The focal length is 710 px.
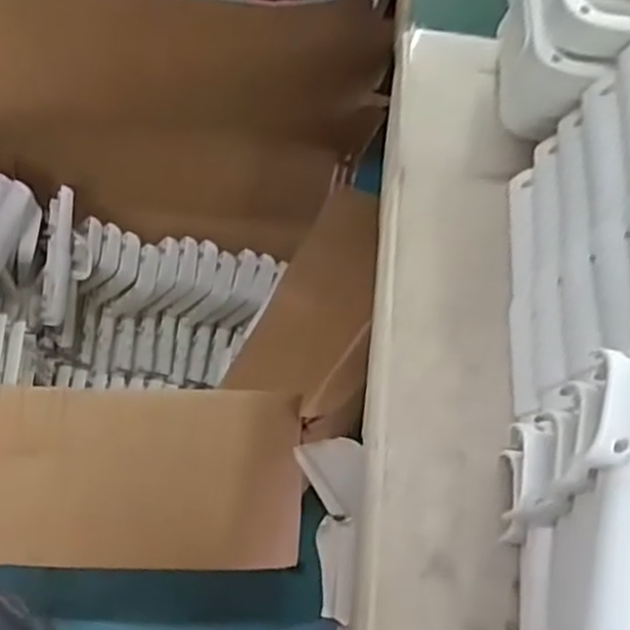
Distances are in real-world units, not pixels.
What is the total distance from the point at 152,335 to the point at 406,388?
805 millimetres

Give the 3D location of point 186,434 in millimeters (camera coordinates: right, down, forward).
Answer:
(-158, 148, 851)

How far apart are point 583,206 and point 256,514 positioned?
0.529 m

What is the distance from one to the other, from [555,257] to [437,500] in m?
0.180

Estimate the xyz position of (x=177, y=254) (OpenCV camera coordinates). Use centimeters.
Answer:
(-23.6, -9.6, 120.1)

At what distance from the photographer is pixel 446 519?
0.491m

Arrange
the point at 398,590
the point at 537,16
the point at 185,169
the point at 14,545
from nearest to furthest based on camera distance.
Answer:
1. the point at 398,590
2. the point at 537,16
3. the point at 14,545
4. the point at 185,169

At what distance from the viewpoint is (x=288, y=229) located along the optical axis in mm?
1224

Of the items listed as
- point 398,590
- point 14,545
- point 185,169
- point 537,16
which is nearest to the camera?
point 398,590

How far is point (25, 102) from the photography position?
1.030 metres

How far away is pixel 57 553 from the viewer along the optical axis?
2.652 feet

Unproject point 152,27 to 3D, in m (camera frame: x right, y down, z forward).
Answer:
(-0.239, -0.398, 1.059)

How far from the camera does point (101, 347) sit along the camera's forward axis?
47.95 inches

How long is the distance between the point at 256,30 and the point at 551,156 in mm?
672

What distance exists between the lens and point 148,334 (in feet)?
4.080

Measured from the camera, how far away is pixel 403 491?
492 millimetres

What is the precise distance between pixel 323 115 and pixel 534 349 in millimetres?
748

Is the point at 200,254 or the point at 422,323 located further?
the point at 200,254

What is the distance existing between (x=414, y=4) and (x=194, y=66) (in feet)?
1.687

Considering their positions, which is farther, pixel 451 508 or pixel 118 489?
pixel 118 489

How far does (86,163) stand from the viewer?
1123mm

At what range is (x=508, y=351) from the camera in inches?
21.59

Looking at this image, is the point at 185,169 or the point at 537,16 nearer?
the point at 537,16
